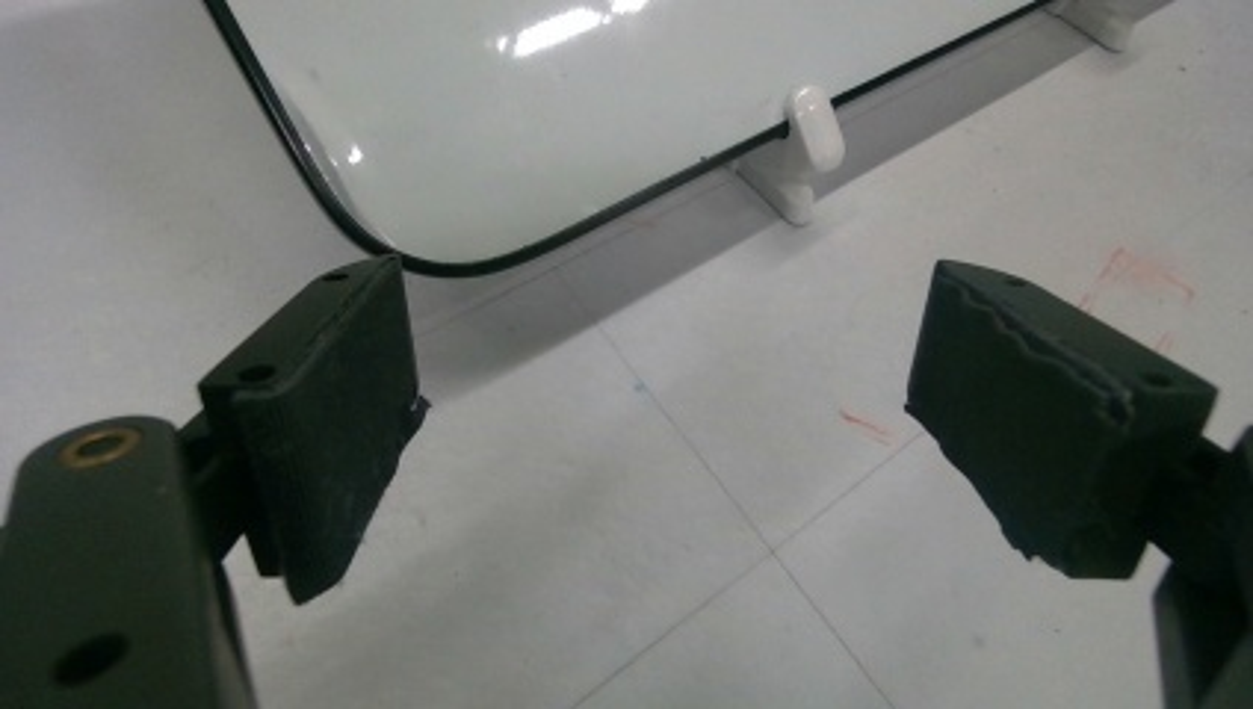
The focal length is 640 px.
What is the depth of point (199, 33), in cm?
21.1
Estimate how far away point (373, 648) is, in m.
0.13
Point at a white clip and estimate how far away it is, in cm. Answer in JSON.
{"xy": [781, 169], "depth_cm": 18.2}
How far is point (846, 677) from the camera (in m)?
0.13
